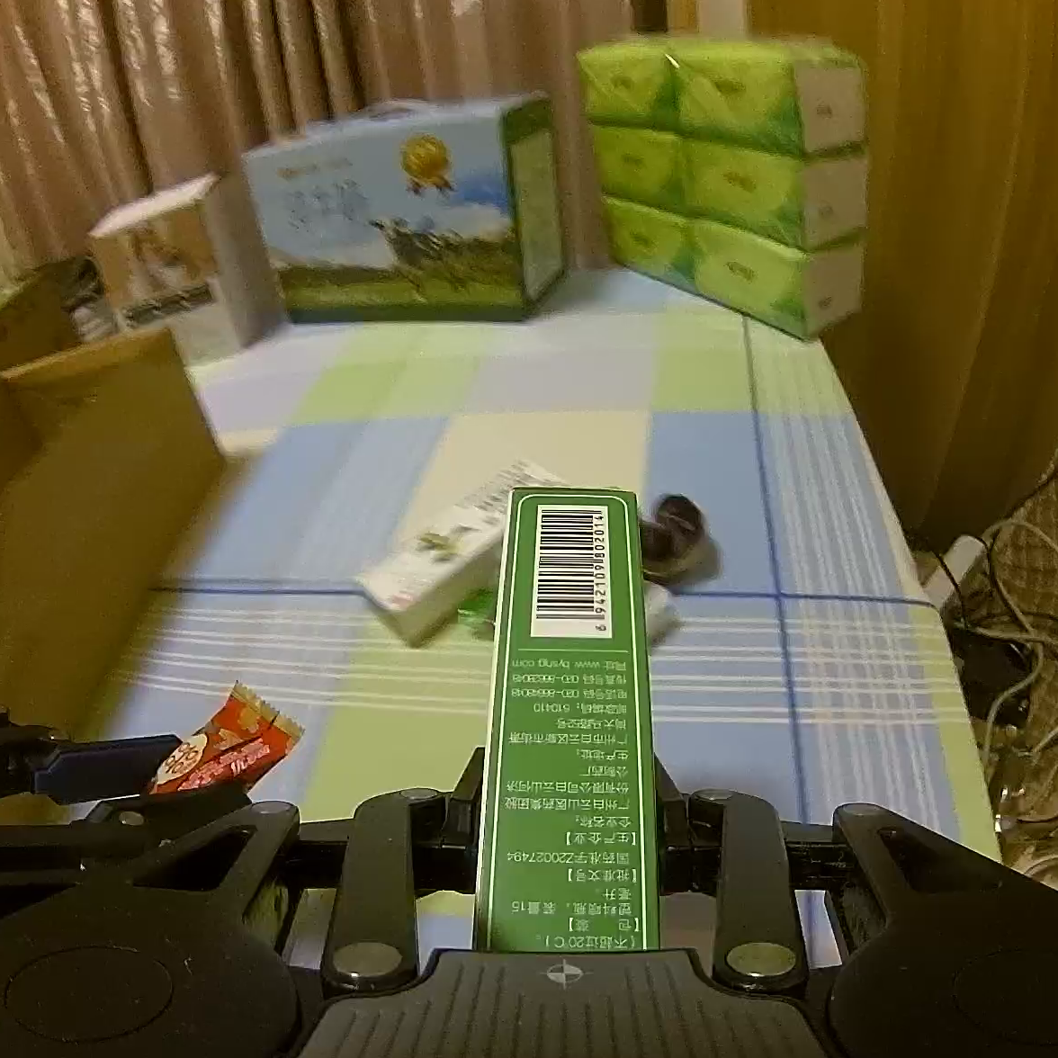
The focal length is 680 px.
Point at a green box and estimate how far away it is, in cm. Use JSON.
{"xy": [567, 804], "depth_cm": 10.1}
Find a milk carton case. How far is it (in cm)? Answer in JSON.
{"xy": [397, 211], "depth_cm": 51.6}
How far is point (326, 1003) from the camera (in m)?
0.05
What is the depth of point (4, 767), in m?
0.15
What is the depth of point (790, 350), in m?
0.52
